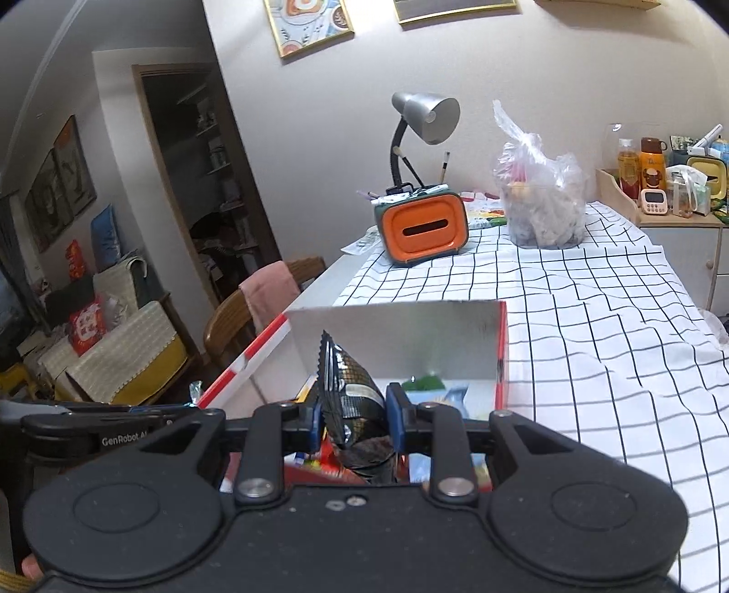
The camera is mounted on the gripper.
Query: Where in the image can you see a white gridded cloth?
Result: (x=592, y=347)
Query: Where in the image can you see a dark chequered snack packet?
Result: (x=349, y=388)
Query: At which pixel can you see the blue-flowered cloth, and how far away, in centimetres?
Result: Can't see any blue-flowered cloth
